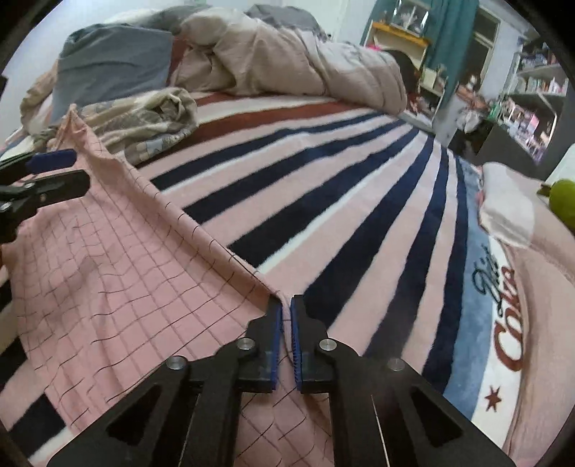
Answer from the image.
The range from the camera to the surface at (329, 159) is 33cm.
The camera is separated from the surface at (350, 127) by 48cm.
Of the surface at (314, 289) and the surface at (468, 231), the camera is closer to the surface at (314, 289).
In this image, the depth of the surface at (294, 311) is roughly 11cm.
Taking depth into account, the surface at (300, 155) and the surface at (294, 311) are 26cm apart.
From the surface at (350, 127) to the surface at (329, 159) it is 24cm.
